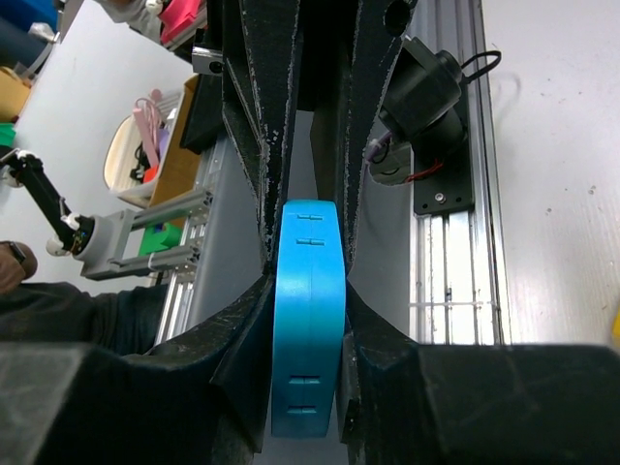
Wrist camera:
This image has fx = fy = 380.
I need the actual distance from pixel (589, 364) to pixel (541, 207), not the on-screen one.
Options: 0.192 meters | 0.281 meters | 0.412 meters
0.412 meters

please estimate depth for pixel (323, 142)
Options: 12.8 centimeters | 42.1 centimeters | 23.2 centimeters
12.8 centimeters

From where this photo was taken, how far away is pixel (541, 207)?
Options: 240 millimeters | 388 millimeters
388 millimeters

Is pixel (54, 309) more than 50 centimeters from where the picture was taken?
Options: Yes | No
Yes

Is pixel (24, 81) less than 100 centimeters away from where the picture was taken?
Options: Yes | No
No

